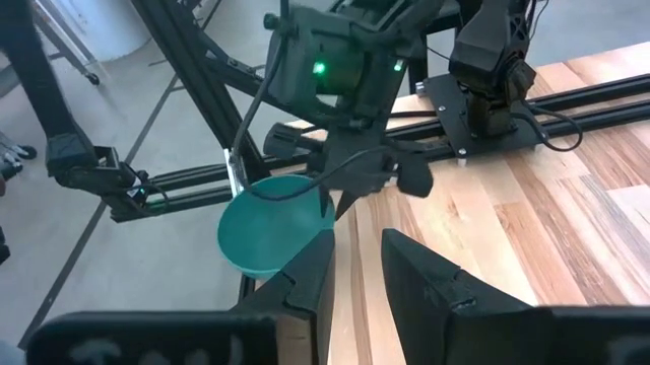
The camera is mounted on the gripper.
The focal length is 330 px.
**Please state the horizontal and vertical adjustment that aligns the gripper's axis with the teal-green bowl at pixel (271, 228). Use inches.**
Shift 3.3 inches left and 6.0 inches down.

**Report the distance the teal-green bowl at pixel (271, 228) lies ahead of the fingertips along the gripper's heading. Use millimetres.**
292 millimetres.

